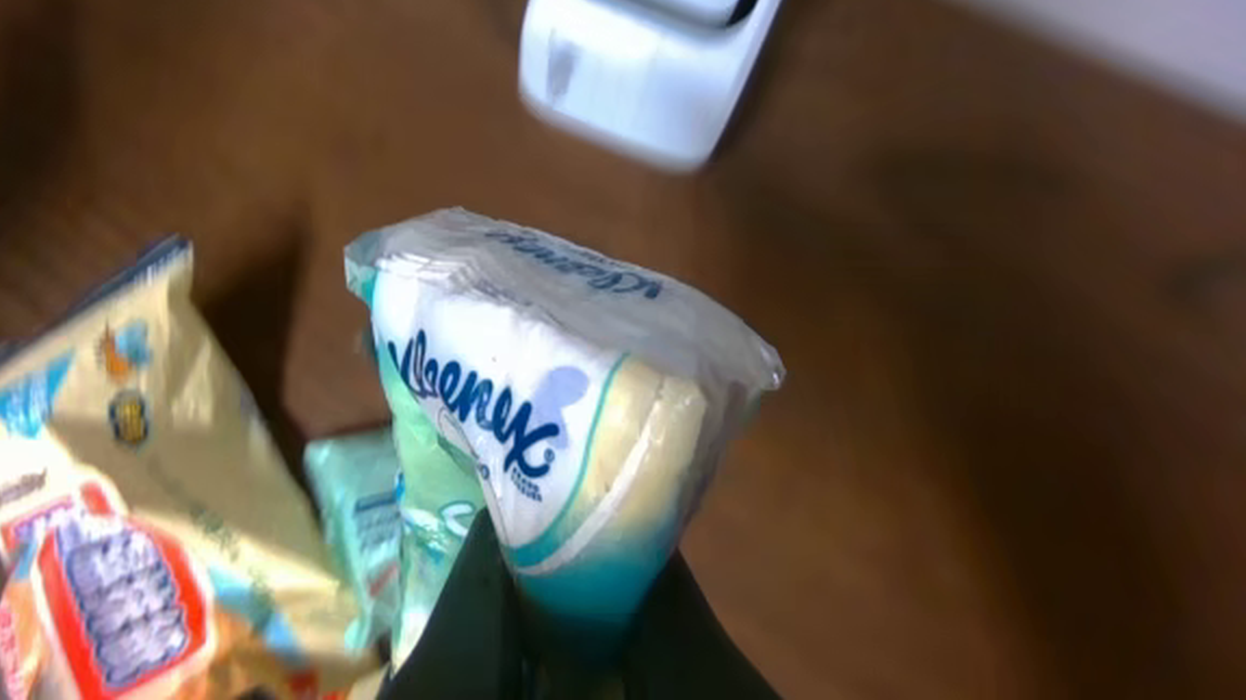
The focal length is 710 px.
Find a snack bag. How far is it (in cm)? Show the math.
Pixel: (352, 462)
Edge pixels: (345, 436), (390, 626)
Size in the image = sqrt((390 - 345)**2 + (626 - 436)**2) = 195 px
True size ~ 7.0 cm
Distance from the camera = focal length * true size / size in the image = 710 * 7.0 / 195 = 25.5 cm
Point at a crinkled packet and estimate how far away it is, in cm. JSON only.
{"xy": [178, 599], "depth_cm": 24.6}
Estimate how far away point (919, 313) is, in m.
0.30
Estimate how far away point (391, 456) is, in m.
0.26
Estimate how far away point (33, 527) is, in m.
0.22
